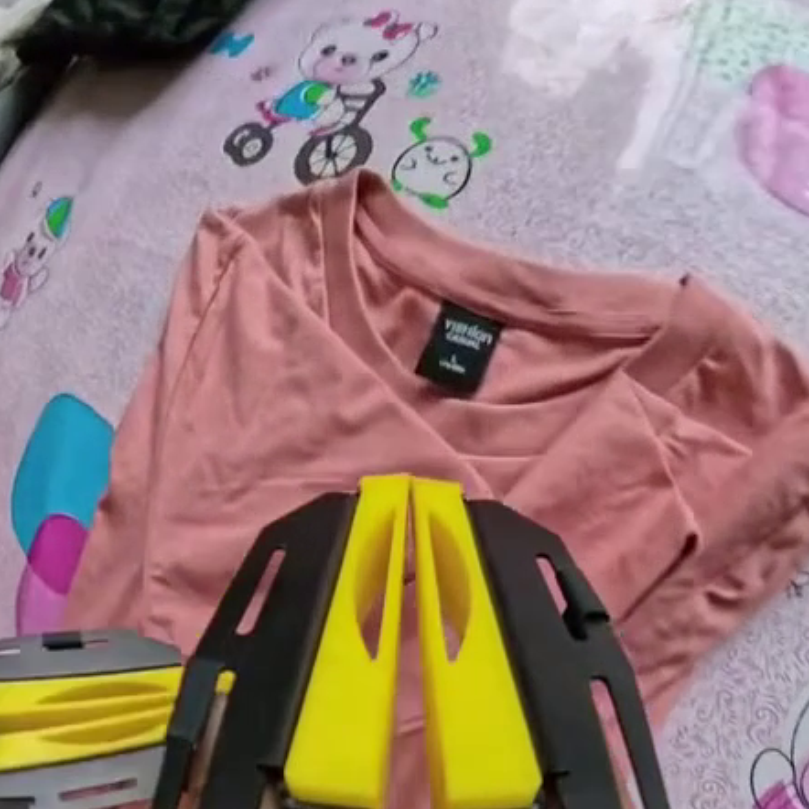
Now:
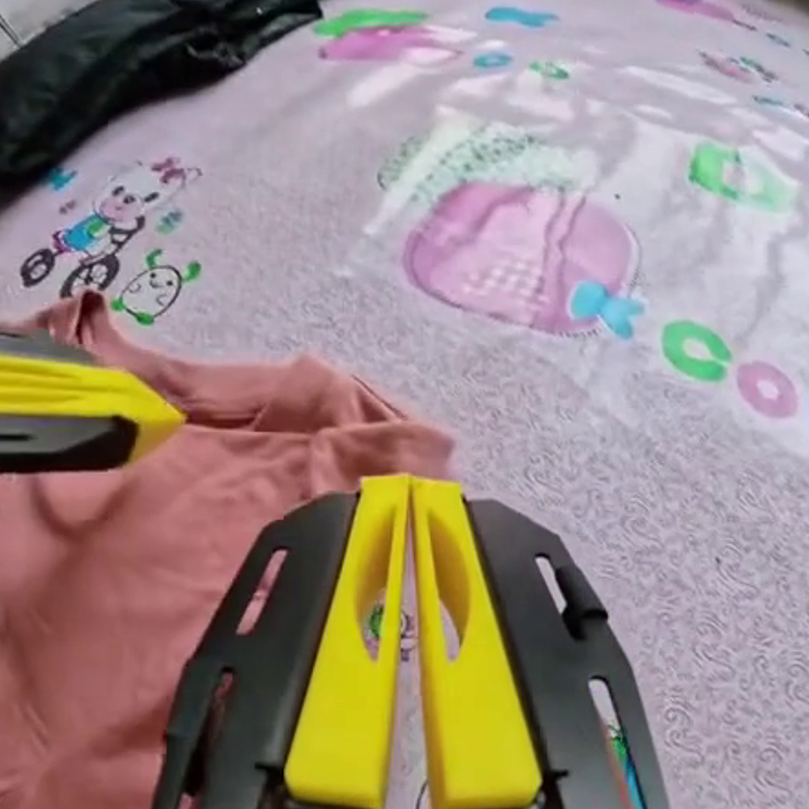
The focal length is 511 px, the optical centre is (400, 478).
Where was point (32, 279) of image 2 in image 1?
[246, 158]
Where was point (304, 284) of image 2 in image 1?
[636, 171]
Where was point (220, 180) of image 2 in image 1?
[469, 36]
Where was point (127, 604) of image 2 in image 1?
hidden
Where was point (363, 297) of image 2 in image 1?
[710, 192]
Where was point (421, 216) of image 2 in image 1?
[741, 101]
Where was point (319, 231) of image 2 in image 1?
[629, 106]
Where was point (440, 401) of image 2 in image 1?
out of view
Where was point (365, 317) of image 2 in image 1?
[718, 218]
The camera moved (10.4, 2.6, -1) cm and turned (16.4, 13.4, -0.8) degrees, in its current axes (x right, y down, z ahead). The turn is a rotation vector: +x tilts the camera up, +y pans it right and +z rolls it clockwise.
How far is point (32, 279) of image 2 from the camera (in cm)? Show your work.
In image 1: (246, 158)
Lens distortion: too large to triangulate
Depth ~ 29.0 cm
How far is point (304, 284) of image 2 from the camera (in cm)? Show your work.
In image 1: (636, 171)
Lens distortion: too large to triangulate
Depth ~ 24.9 cm
